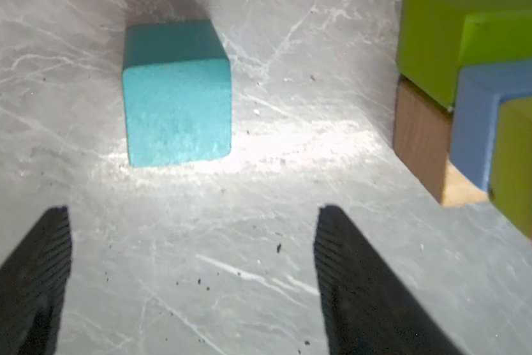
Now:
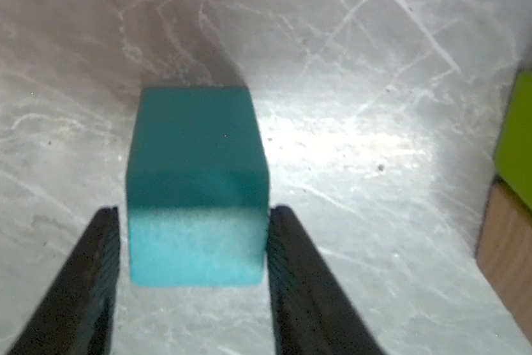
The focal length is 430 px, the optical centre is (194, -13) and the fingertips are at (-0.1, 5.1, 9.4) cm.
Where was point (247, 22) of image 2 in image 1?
out of view
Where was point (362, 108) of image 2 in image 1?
[294, 28]
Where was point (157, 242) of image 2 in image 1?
[148, 128]
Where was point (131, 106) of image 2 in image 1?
[113, 40]
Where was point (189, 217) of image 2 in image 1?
[173, 102]
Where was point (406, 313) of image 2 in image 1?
[346, 203]
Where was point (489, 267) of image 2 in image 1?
[402, 150]
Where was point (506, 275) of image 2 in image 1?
[413, 149]
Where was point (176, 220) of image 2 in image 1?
[162, 106]
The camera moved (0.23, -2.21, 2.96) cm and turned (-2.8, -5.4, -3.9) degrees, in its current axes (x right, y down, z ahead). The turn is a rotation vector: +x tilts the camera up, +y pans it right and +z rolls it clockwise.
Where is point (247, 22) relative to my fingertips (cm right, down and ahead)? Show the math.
Match in image 1: out of view, so can't triangulate
Depth by eye: about 11.1 cm
Right of the camera = (x - centre x) * depth / focal length = (247 - 194) * 11.1 / 430 = 1.4 cm
Down from the camera = (y - centre y) * depth / focal length = (22 - (-13)) * 11.1 / 430 = 0.9 cm
From the fingertips = (right, down, depth) - fingertips = (1.4, 0.9, 11.1) - (-0.1, 5.1, 9.4) = (1.5, -4.2, 1.7) cm
Is that point where the fingertips would close? no
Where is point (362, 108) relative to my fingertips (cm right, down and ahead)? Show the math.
Match in image 1: (294, 28)
Lens distortion: small
Corrected for the turn = (294, 28) rotated by (2.8, 5.4, 3.9) degrees = (335, 16)
Parallax in y = 16 - 108 = -92 px
Pixels from centre = 16 - (-13) = 29 px
Depth = (focal length * move down - pixels from centre * move ahead) / parallax = (430 * (-2.21) - 29 * 2.96) / (-92) = (-950.3 - 85.84) / (-92) = -1036.14 / (-92) = 11.3 cm
Right of the camera: about 4.4 cm
Down from the camera: about 3.0 cm
From the fingertips = (right, down, depth) - fingertips = (4.4, 3.0, 11.3) - (-0.1, 5.1, 9.4) = (4.5, -2.1, 1.9) cm
Is that point where the fingertips would close? no
